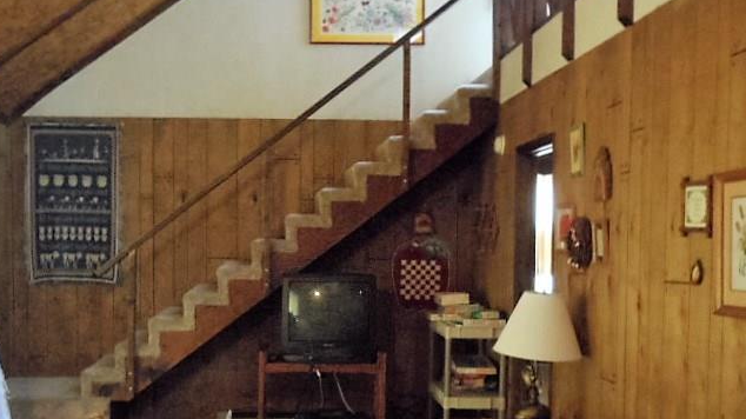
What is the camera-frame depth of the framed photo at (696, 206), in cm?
377.7
